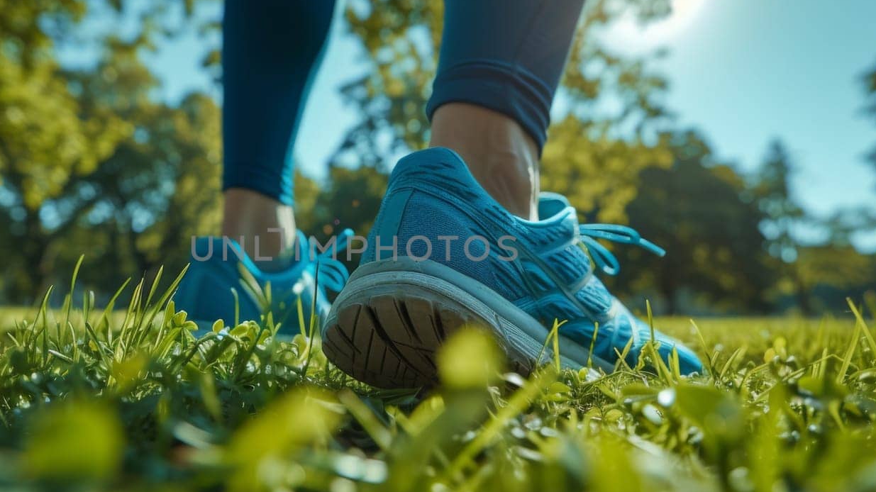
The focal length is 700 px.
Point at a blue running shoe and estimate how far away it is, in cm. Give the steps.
Location: (479, 281)
Edge pixels: (353, 274), (697, 359)
Apparent size = sqrt((697 - 353)^2 + (359 - 274)^2) = 354 px
Physical size: about 22.0 cm
Distance = focal length * physical size / apparent size = 700 * 22.0 / 354 = 43.5 cm
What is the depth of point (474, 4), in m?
0.492
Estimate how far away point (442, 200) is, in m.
0.433
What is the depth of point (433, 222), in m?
0.430
